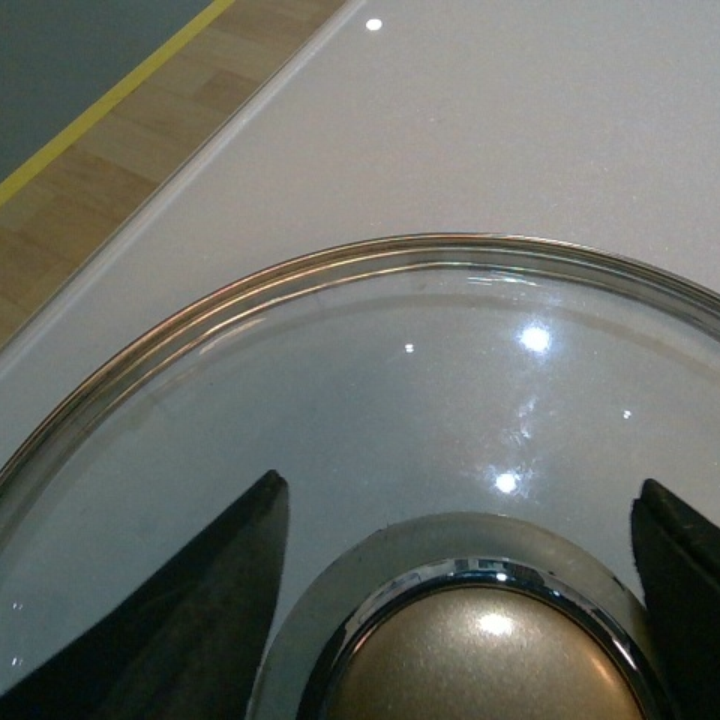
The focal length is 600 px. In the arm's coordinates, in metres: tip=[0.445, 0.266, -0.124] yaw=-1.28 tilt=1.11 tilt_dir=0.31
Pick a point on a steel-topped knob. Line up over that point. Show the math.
Steel-topped knob: pixel (480, 660)
Going straight down, the gripper lands at: (445, 568)
Error right in the image ≈ 0.000 m
Error up in the image ≈ -0.028 m
Image right, in the arm's axes = (cos(yaw), sin(yaw)) = (cos(-1.28), sin(-1.28)) = (0.287, -0.958)
Image up, in the arm's axes = (-sin(yaw), cos(yaw)) = (0.958, 0.287)
Move = error right · image right + error up · image up = 0.000 · (0.287, -0.958) + (-0.028) · (0.958, 0.287) = (-0.027, -0.008) m
Goal = tip + move = (0.445, 0.266) + (-0.027, -0.008) = (0.418, 0.258) m
Distance to move = √((-0.027)² + (-0.008)²) = 0.028 m
Lined up already (within 0.02 m)? 0.028 ≥ 0.02, so no
